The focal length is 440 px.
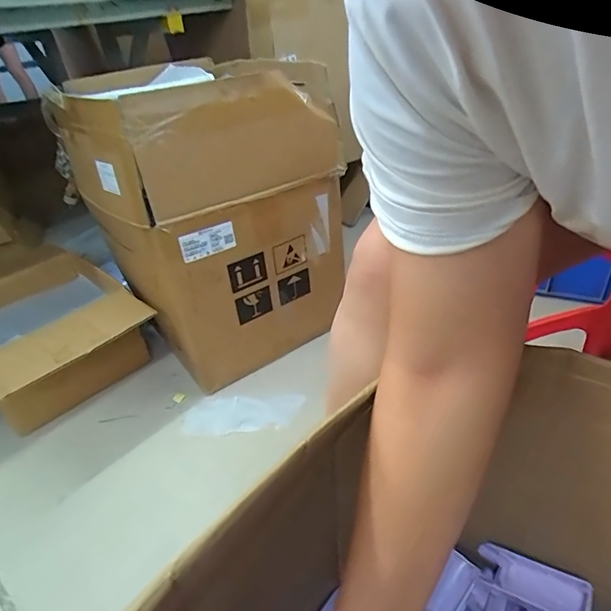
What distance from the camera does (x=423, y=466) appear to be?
0.301 meters

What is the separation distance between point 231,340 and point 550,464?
0.604 m

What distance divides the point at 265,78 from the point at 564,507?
0.748 m

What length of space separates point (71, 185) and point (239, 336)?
1.722 ft

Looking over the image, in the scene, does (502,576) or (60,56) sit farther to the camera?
(60,56)

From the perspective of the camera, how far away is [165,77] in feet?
3.405

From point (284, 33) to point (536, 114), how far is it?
1.098m

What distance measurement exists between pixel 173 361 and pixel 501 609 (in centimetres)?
76.9

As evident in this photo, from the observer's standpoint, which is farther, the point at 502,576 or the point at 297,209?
the point at 297,209

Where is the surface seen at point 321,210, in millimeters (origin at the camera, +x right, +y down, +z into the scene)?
(33, -195, 906)

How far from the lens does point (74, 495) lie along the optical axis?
74.4cm

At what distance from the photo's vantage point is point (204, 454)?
2.581 ft

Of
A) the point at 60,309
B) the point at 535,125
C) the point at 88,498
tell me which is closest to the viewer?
the point at 535,125

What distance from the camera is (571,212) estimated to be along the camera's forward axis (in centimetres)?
24.1

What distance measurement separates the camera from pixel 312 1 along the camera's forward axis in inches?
43.11

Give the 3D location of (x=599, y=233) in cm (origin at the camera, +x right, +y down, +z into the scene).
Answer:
(16.3, -4.0, 24.3)

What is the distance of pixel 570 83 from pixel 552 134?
2.1cm

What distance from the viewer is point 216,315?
846 millimetres

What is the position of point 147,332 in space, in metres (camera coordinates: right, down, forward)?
(-0.398, 0.068, 1.107)

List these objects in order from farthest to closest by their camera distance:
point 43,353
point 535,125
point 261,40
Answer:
point 261,40 > point 43,353 > point 535,125

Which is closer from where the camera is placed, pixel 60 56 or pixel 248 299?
pixel 248 299

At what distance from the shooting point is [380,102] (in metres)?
0.222

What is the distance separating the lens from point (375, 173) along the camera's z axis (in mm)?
264
